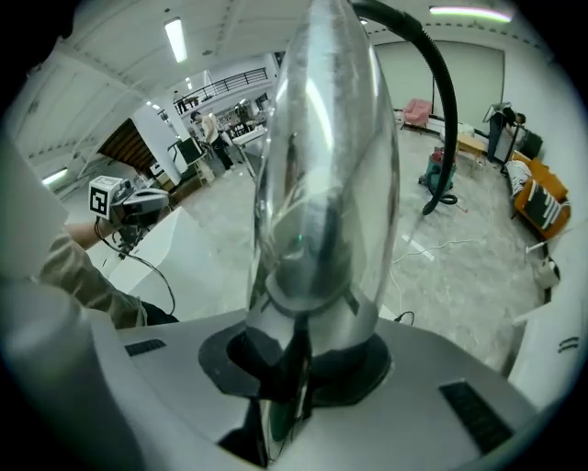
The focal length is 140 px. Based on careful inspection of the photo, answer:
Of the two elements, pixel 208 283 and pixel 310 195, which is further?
pixel 208 283

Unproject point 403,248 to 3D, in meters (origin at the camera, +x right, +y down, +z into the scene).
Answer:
(0.798, 0.100, 0.891)

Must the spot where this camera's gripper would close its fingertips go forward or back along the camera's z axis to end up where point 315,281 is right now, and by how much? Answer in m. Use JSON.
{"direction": "back", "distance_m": 0.054}

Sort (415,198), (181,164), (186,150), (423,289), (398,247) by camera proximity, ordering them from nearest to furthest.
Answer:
1. (423,289)
2. (398,247)
3. (415,198)
4. (186,150)
5. (181,164)

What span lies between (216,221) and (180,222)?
2.755 ft

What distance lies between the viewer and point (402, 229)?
99.1cm

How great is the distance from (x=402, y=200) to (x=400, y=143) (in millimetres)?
2005

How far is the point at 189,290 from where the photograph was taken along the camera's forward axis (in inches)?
33.50

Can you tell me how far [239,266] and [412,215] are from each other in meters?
1.625

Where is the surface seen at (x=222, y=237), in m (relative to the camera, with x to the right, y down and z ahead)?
(-0.853, 0.028, 1.503)

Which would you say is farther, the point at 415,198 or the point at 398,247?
the point at 415,198

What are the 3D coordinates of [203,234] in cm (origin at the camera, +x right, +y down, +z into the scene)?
(-97.3, -1.3, 130.2)

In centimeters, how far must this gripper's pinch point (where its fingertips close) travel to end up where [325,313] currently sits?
6.1

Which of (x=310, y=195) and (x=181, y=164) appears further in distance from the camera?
(x=181, y=164)

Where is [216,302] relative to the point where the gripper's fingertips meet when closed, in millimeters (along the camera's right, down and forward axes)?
(-665, 506, 904)

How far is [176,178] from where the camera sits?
284.6cm

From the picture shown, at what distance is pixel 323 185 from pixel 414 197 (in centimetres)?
169.2

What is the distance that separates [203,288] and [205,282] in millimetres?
47

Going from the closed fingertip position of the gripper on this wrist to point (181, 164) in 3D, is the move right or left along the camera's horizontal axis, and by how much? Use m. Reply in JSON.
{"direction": "left", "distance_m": 2.993}

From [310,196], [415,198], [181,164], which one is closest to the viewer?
[310,196]

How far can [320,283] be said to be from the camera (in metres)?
0.053

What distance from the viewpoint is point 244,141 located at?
1.198m

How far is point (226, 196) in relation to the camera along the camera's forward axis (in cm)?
219.1

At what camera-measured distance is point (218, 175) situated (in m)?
3.050

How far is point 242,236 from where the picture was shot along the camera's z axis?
142.3cm

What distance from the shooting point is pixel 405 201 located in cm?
116.3

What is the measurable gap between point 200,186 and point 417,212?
13.934 feet
